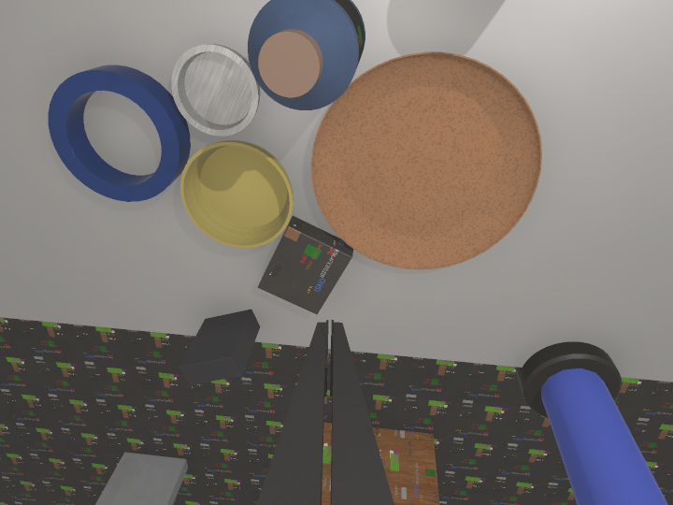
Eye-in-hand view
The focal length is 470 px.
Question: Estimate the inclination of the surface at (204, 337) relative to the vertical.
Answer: about 0 degrees

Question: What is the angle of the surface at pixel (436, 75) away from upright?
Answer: about 68 degrees

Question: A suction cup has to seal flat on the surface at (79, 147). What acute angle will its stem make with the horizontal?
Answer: about 0 degrees

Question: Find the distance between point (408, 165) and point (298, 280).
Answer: about 14cm

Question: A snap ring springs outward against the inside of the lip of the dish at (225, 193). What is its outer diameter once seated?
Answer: about 9cm

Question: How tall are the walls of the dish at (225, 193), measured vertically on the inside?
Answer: about 2cm

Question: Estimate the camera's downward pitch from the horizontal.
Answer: about 59 degrees

